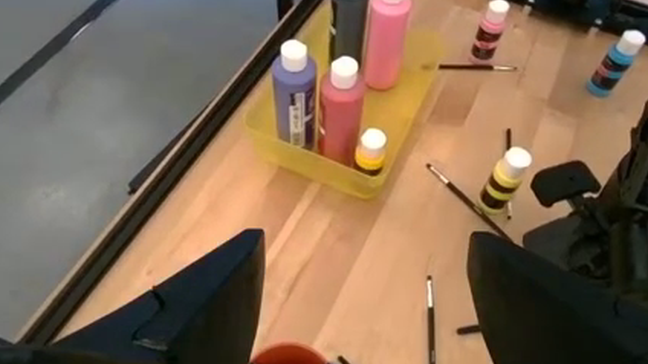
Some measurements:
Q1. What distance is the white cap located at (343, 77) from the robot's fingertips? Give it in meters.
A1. 0.412 meters

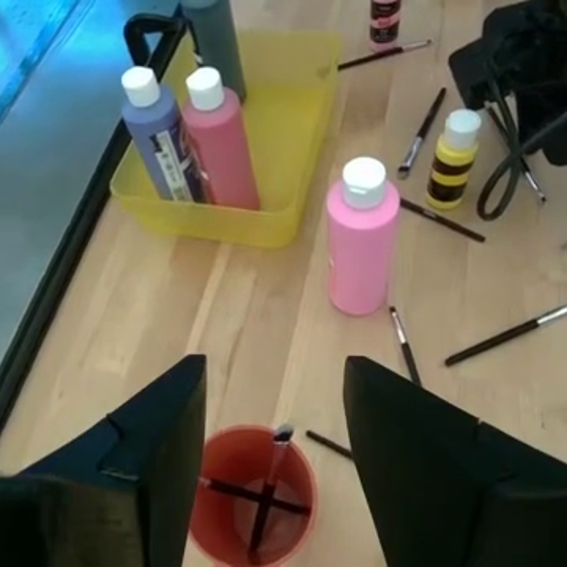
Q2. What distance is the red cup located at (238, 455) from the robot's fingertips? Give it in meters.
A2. 0.243 meters

